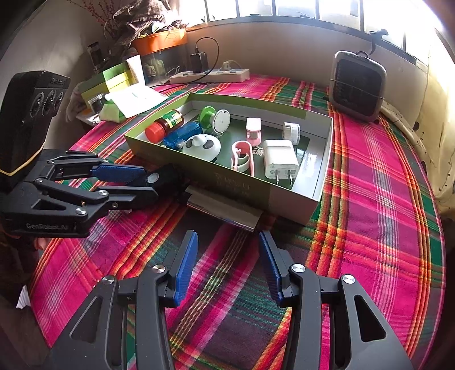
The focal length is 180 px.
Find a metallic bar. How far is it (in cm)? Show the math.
Position in the image: (225, 209)
Edges: (216, 218), (225, 196)
Span in the image = sqrt((225 - 216)**2 + (218 - 196)**2) = 24 px
Actual span ~ 2.1 cm
Depth = focal length * actual span / span in the image = 180 * 2.1 / 24 = 15.8 cm
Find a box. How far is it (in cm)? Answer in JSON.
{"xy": [284, 199], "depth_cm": 12.7}
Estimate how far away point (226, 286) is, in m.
0.11
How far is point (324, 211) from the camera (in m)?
0.14
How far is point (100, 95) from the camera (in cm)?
43.7
